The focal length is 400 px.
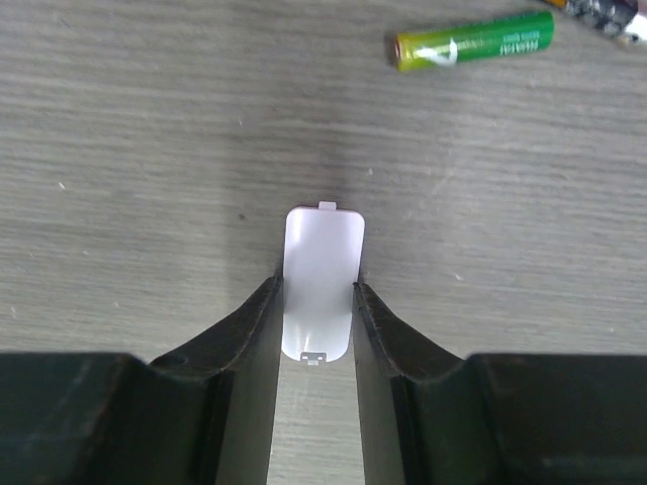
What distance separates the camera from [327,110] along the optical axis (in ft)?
0.41

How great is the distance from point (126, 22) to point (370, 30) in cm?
7.1

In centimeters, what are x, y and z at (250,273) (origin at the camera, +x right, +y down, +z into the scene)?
(-2.8, 1.2, 14.9)

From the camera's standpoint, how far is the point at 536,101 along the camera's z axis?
0.12m

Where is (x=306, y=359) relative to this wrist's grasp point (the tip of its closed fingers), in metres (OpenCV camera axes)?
(-0.004, 0.028, 0.006)

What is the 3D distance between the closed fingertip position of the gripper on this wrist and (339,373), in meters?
0.04

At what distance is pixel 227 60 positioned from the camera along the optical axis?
0.12 m

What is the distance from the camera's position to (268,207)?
0.14 metres

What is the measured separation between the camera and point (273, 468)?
194 mm

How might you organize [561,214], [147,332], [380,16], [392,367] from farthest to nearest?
[147,332], [561,214], [380,16], [392,367]

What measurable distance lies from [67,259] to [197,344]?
0.09m

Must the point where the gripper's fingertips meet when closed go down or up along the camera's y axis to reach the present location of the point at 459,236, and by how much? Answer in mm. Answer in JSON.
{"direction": "up", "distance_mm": 20}

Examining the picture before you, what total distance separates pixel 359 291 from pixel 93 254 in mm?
99

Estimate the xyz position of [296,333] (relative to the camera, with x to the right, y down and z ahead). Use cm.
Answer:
(-1.1, 3.5, 15.2)

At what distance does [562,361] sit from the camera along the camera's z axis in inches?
1.36

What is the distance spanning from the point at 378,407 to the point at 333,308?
78 millimetres

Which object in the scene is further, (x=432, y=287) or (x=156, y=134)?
(x=432, y=287)

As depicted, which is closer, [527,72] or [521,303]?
[527,72]

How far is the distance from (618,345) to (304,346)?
129 millimetres

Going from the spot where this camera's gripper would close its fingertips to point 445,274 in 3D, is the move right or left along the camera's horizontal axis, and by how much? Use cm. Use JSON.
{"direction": "right", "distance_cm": 4.8}

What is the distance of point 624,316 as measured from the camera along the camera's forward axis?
156 millimetres

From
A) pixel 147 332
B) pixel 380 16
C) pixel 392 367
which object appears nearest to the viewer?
pixel 392 367

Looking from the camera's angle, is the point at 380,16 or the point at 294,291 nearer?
the point at 380,16

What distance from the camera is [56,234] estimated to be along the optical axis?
143 millimetres

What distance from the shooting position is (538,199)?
0.446 feet

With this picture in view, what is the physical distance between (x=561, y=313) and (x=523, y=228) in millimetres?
43

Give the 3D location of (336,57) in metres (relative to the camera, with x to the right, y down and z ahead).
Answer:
(0.003, -0.056, 0.118)
